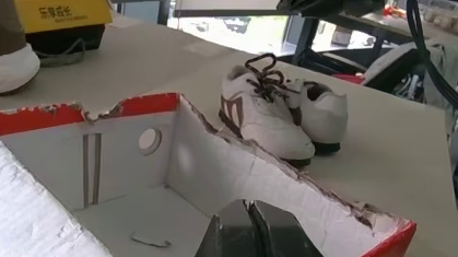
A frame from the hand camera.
Operator: How much jaw opening does the shoe at [320, 111] require? A rough figure will do.
Robot: 2in
Operator: So how far away from us is the shoe at [320, 111] in this picture? A rough figure will do.
Robot: 17in
